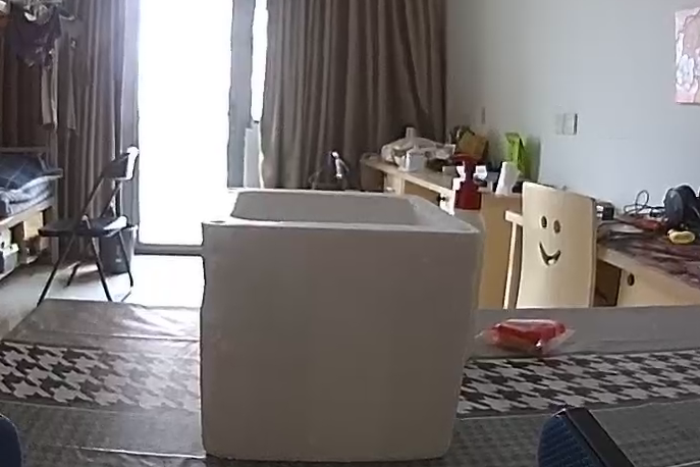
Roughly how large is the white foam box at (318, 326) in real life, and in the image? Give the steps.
Physical size ≈ 17.1 cm
Opposite edges: (200, 323), (471, 330)
Size in the image = sqrt((471 - 200)^2 + (330 - 323)^2) = 271 px
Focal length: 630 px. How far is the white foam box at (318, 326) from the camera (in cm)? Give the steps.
Distance = focal length * physical size / size in the image = 630 * 17.1 / 271 = 39.8 cm
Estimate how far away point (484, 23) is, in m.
3.28
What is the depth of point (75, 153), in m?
3.89
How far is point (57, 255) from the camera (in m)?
3.43
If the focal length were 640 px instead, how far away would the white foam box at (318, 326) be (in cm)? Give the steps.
Distance = focal length * physical size / size in the image = 640 * 17.1 / 271 = 40.4 cm
